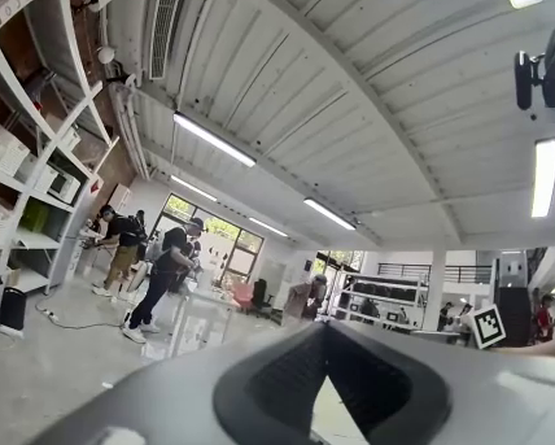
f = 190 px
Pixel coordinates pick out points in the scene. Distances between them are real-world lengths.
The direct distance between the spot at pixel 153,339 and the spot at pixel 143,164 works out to 3.96 m.
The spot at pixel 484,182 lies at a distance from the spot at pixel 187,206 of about 6.48 m.
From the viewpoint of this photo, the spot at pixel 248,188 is 4.62 m away.
